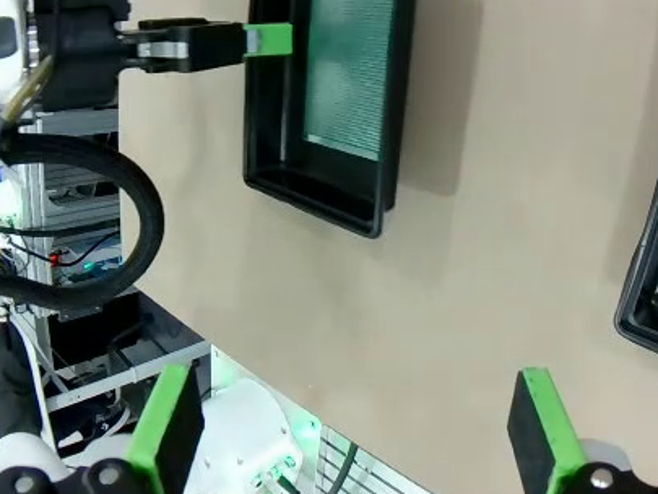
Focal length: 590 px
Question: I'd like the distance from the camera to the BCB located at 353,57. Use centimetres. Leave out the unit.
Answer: 36.9

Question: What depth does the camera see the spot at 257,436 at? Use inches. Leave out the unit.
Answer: 29.2

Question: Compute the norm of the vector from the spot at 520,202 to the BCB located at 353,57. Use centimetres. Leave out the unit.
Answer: 14.4

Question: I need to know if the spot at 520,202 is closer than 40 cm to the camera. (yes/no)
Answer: yes

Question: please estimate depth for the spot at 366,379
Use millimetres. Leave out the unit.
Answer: 455

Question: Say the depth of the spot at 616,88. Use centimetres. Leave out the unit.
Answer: 27.5

